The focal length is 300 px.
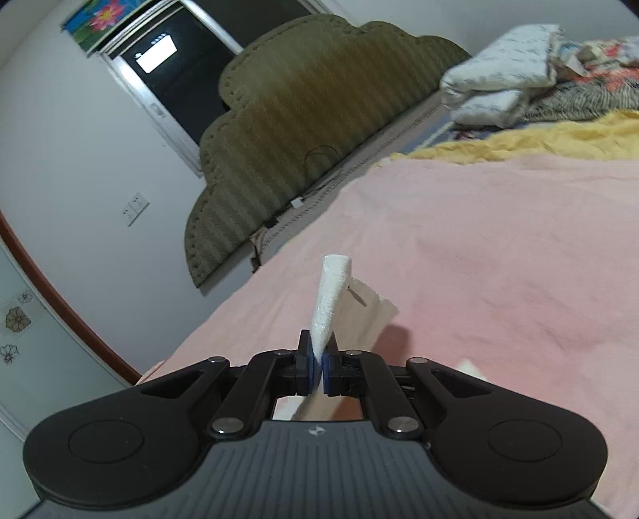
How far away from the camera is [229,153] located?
4.548 feet

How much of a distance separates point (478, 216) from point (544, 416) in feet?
1.013

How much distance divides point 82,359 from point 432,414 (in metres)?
1.972

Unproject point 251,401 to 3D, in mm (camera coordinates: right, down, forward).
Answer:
(-17, 32, 67)

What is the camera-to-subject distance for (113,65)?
1.137 metres

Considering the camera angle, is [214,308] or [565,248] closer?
[565,248]

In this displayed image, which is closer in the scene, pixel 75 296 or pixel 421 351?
pixel 421 351

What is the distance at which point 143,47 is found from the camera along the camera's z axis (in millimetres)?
1175

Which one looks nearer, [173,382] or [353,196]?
[173,382]

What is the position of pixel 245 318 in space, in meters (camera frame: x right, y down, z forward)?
(-0.142, 0.091, 0.554)

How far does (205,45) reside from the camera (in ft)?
4.179

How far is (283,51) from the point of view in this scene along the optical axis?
50.66 inches

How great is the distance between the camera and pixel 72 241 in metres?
1.350

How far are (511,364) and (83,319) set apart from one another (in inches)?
83.47

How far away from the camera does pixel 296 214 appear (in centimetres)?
128.7

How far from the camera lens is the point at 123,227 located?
1.418 meters

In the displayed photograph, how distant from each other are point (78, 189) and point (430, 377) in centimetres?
196.6

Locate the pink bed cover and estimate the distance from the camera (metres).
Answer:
(499,260), 0.243 metres
